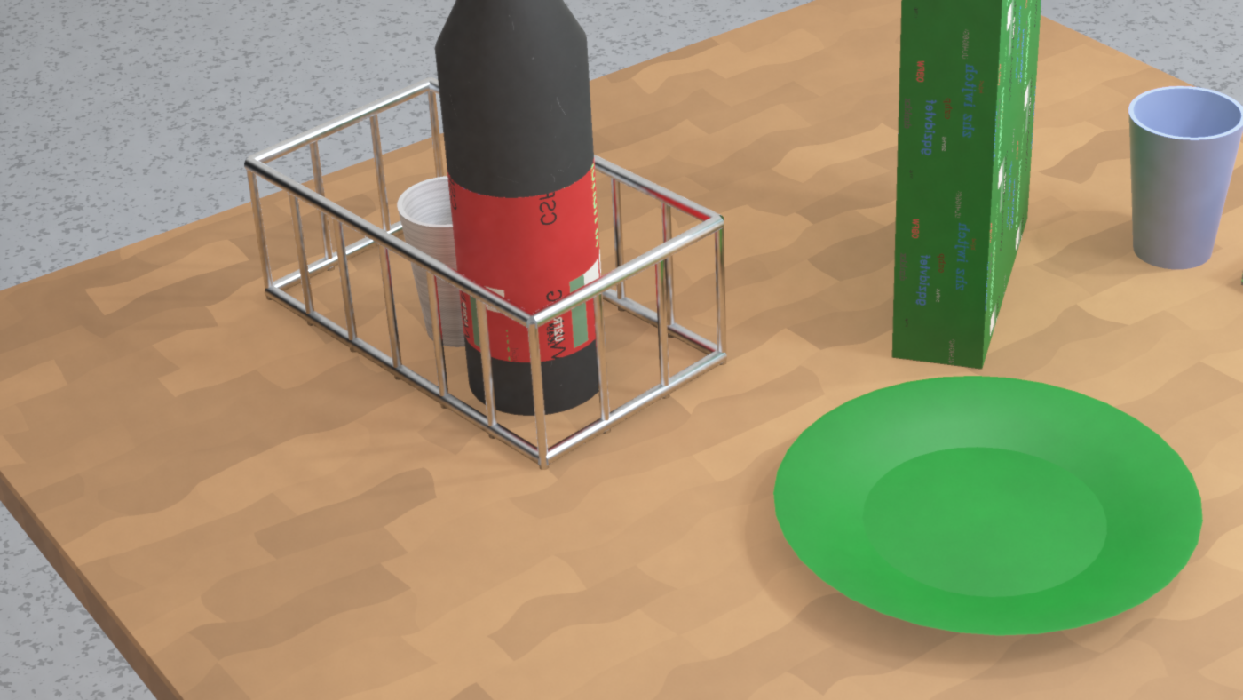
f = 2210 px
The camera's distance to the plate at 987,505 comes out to 1.27 metres.
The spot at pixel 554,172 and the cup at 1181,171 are 0.43 metres apart.
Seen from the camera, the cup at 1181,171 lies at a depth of 1.43 metres.
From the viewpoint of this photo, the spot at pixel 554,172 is 1.28 metres away.
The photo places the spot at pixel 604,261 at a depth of 1.52 metres.
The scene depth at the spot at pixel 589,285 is 1.29 metres.
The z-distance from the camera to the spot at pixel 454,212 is 1.32 metres.
